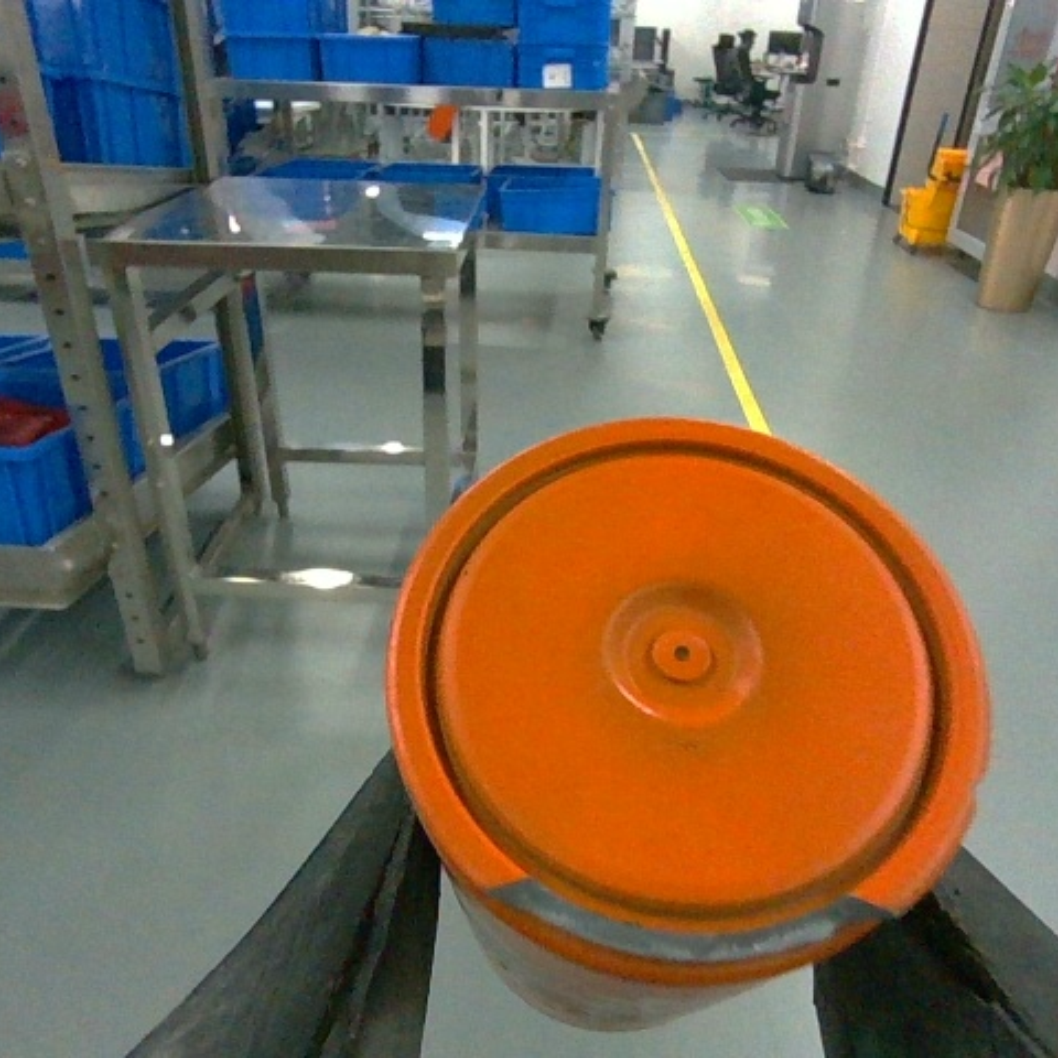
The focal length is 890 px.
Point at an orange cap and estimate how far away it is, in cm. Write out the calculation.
Pixel: (688, 682)
Endpoints: (389, 676), (981, 676)
Span in the image = 981 − 389 = 592 px
Actual span ≈ 4.5 cm
Depth = focal length × actual span / span in the image = 890 × 4.5 / 592 = 6.8 cm
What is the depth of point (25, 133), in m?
1.131
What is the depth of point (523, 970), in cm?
8.2
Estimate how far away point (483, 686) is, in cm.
6.5
